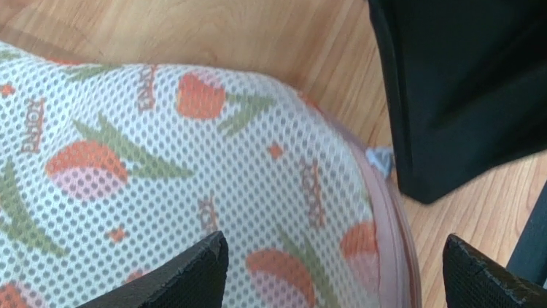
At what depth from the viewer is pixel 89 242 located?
0.17m

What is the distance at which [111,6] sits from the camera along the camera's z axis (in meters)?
0.24

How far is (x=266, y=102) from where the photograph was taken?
173mm

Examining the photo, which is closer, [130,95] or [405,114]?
[405,114]

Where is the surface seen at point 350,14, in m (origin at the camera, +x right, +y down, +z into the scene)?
(0.036, -0.065, 0.223)

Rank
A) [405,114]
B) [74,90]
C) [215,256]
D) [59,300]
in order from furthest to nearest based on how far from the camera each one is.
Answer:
[74,90]
[59,300]
[215,256]
[405,114]

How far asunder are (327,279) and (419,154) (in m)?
0.05

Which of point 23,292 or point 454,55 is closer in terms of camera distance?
point 454,55

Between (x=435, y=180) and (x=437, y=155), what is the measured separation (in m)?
0.01

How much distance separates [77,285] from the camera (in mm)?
172

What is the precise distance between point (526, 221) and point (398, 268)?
0.10 metres

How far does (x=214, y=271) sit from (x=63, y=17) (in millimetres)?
168

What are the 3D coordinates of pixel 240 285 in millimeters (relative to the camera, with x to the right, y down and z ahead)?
(-11, 45, 160)

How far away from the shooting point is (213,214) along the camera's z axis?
170 millimetres

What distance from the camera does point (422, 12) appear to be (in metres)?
0.09

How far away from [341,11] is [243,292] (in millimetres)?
137

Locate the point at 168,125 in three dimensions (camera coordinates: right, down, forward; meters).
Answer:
(-0.038, -0.010, 0.180)

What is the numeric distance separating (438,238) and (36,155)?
16.6cm

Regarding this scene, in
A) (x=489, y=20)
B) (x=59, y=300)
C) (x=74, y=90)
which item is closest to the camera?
(x=489, y=20)

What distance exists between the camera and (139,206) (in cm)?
17.5

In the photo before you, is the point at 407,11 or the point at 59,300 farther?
the point at 59,300

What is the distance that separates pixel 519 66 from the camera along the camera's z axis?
96mm

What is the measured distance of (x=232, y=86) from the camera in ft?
0.59
